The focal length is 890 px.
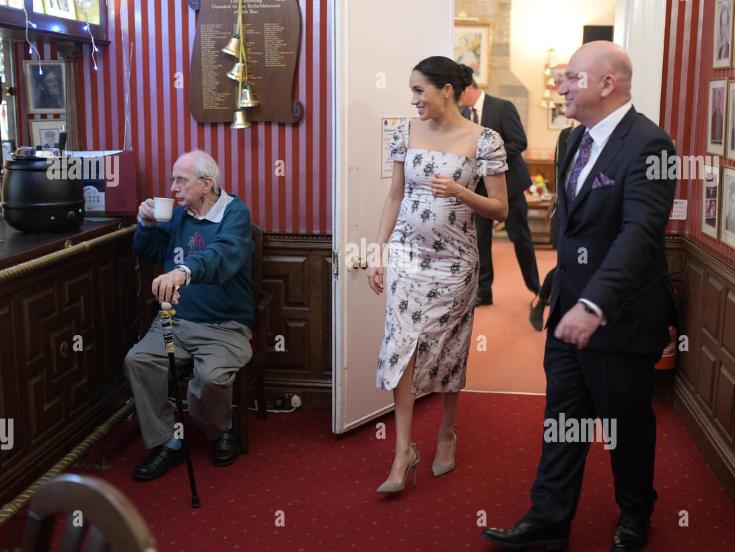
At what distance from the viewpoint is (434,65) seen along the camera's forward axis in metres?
3.46

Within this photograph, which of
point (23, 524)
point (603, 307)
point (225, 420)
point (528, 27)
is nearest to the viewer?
point (603, 307)

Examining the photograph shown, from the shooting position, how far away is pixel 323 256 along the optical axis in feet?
15.0

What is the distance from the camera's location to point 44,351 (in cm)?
365

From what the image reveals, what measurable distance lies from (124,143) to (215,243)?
1.21m

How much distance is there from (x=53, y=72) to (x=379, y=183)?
1.82m

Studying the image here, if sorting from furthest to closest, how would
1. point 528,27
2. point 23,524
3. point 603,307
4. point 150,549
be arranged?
point 528,27, point 23,524, point 603,307, point 150,549

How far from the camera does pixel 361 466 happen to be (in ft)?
12.8

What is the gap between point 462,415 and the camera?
462cm

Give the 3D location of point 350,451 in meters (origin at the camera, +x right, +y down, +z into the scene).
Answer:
(-0.08, 0.81, 4.10)

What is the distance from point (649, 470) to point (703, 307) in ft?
4.39

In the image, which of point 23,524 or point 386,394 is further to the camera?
point 386,394

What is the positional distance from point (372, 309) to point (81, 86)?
6.33ft

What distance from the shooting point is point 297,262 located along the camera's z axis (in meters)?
4.61

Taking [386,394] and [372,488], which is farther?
[386,394]

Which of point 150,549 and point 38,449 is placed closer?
point 150,549

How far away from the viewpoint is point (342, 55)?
3.88 meters

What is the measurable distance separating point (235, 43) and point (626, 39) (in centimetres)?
196

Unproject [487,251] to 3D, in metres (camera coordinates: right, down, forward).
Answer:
(0.91, -0.18, 6.75)

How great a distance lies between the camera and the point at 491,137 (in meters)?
3.53

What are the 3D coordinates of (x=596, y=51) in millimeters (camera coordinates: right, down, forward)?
(717, -701, 2784)

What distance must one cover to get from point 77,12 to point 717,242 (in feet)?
10.5

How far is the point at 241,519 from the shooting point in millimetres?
3377
